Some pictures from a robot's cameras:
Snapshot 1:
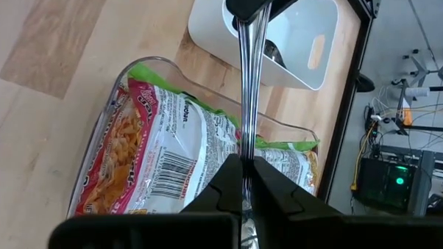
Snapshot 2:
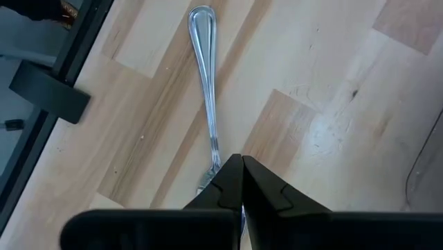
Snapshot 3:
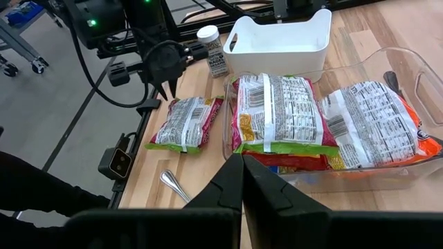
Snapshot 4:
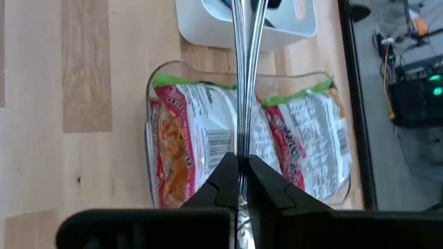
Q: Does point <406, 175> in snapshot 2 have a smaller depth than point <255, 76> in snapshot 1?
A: no
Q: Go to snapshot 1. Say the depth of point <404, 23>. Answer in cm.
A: approximately 334.1 cm
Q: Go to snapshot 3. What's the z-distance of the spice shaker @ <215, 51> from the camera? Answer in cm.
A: approximately 45.6 cm
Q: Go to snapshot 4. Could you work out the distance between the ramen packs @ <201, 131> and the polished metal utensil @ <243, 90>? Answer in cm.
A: approximately 7.9 cm
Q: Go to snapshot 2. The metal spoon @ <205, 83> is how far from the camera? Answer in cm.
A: approximately 17.1 cm
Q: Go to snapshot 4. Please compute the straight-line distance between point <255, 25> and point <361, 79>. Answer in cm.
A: approximately 51.6 cm
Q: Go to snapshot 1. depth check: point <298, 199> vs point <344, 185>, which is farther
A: point <344, 185>
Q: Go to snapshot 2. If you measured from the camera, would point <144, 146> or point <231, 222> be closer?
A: point <231, 222>
